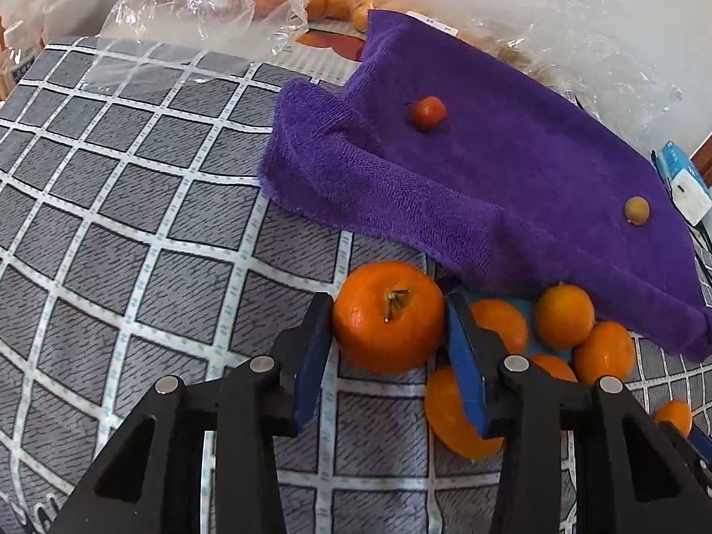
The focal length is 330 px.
Does the large orange at x=388, y=323 fit in 2 centimeters of space side to side? (Y/N) N
How far is the purple towel from where the picture was taken? I need it in centimeters. 20.8
How far is the large orange at x=388, y=323 away from the small red fruit at x=430, y=111? I need it in centimeters. 14.3
